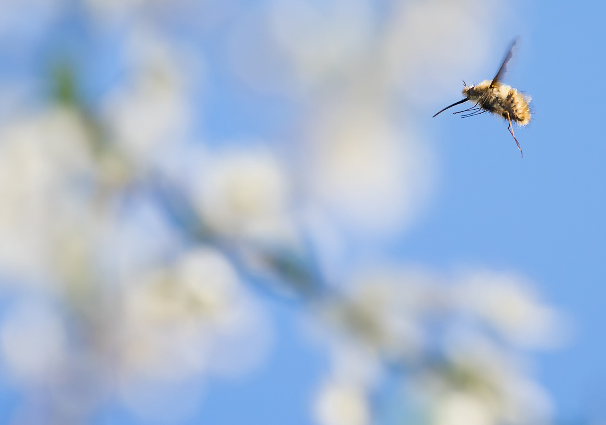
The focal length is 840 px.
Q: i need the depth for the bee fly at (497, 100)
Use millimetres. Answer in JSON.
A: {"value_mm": 128}
